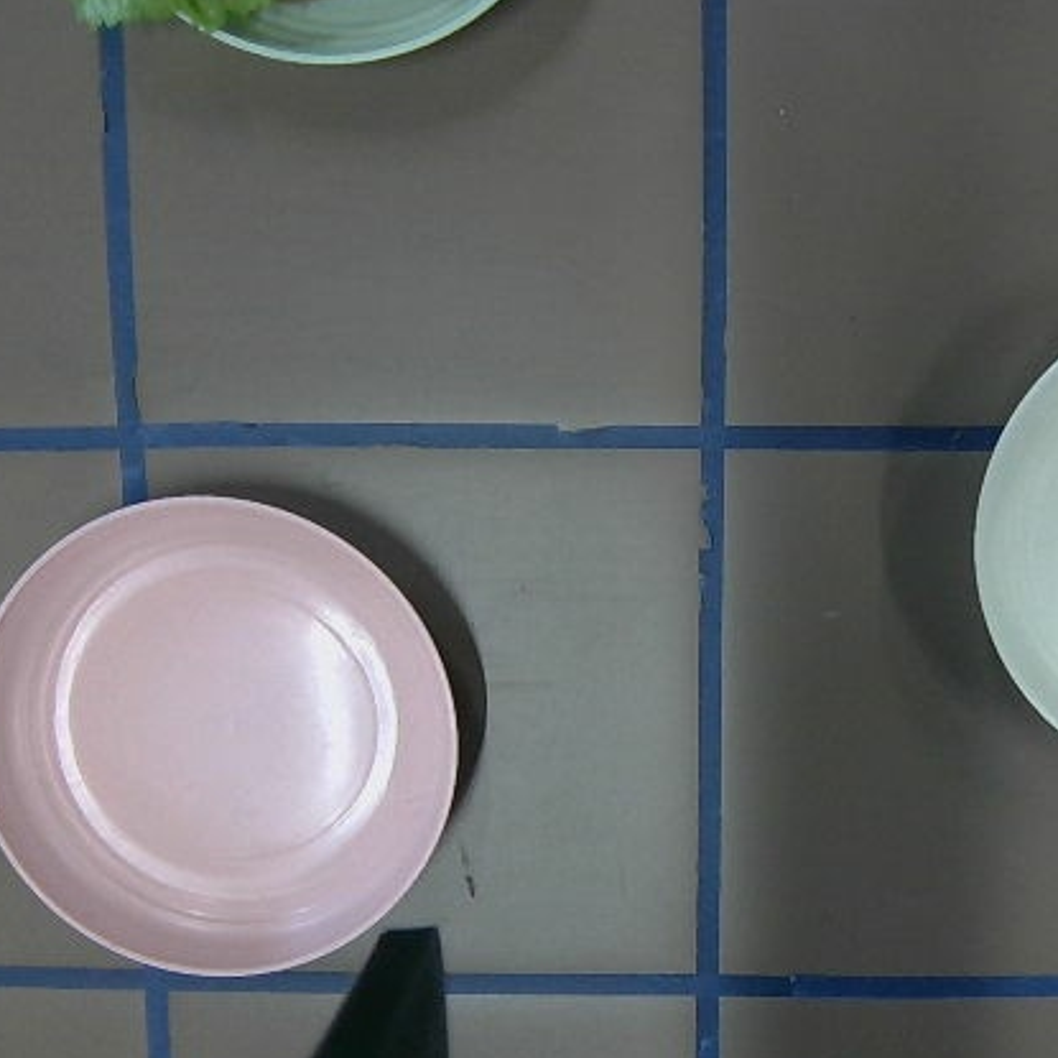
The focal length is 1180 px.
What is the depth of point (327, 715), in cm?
50.8
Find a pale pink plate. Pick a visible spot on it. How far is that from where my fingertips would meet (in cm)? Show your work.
Where the fingertips would meet: at (797, 948), depth ≈ 16.0 cm
Pale pink plate: at (215, 710), depth ≈ 50.8 cm
Ahead = object depth − fingertip depth = 50.8 − 16.0 = 34.8 cm
Right of the fingertips ≈ -22.3 cm
Down from the fingertips ≈ 2.2 cm
Straight-line distance = √(ahead² + right² + down²) = √(34.8² + (-22.3)² + 2.2²) = 41.4 cm
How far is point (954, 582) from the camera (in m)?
0.502
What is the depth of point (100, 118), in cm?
48.2
